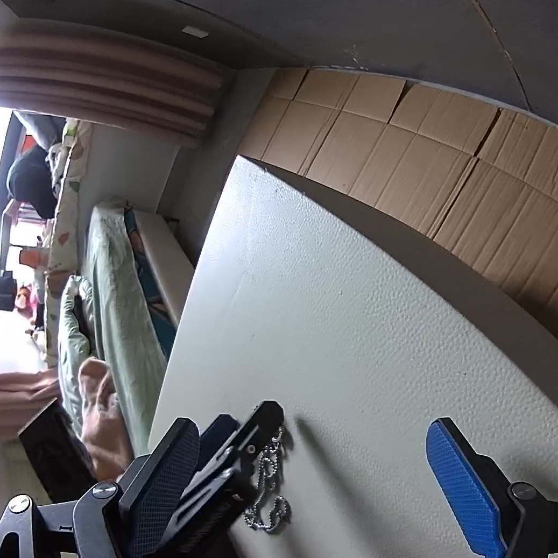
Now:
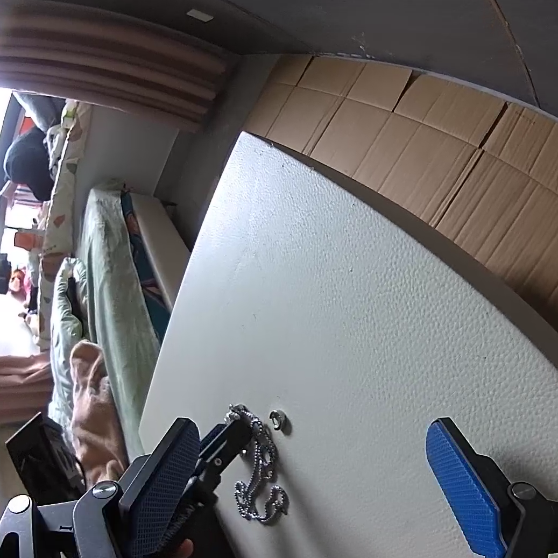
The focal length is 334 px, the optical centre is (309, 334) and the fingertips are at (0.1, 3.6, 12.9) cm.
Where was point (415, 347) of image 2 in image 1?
[401, 365]
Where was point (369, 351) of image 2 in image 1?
[359, 369]
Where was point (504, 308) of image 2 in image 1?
[484, 326]
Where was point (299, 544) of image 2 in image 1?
[304, 550]
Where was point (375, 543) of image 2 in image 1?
[375, 546]
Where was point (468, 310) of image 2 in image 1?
[448, 329]
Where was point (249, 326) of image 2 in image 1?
[249, 344]
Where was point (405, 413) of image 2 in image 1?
[394, 425]
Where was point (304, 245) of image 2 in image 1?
[297, 268]
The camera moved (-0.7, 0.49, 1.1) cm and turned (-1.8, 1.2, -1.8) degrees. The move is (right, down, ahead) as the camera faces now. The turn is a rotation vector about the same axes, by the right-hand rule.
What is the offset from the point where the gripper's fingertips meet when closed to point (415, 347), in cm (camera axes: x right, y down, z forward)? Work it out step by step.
Same point in image 1: (401, 365)
Lens distortion: small
With the camera's turn undone = (401, 365) rotated by (1.8, -1.2, 1.8) degrees = (392, 357)
Disparity in x = 392 - 415 = -23 px
Pixels from centre = 392 - 309 = 83 px
Depth = (focal length * move right - pixels from centre * move ahead) / disparity = (334 * (-0.7) - 83 * 1.1) / (-23) = (-233.8 - 91.3) / (-23) = -325.1 / (-23) = 14.1 cm
Right of the camera = (x - centre x) * depth / focal length = (415 - 309) * 14.1 / 334 = 4.5 cm
Down from the camera = (y - centre y) * depth / focal length = (347 - 334) * 14.1 / 334 = 0.5 cm
Offset = (right, down, depth) - fingertips = (4.5, 0.5, 14.1) - (0.1, 3.6, 12.9) = (4.4, -3.1, 1.2) cm
Between the fingers? no
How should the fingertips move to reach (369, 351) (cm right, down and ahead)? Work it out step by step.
Same point in image 1: (359, 369)
Lens distortion: small
With the camera's turn undone = (359, 369) rotated by (1.8, -1.2, 1.8) degrees = (351, 360)
Disparity in x = 351 - 369 = -18 px
Pixels from centre = 351 - 309 = 42 px
Depth = (focal length * move right - pixels from centre * move ahead) / disparity = (334 * (-0.7) - 42 * 1.1) / (-18) = (-233.8 - 46.2) / (-18) = -280 / (-18) = 15.6 cm
Right of the camera = (x - centre x) * depth / focal length = (369 - 309) * 15.6 / 334 = 2.8 cm
Down from the camera = (y - centre y) * depth / focal length = (351 - 334) * 15.6 / 334 = 0.8 cm
Offset = (right, down, depth) - fingertips = (2.8, 0.8, 15.6) - (0.1, 3.6, 12.9) = (2.7, -2.8, 2.7) cm
Between the fingers? no
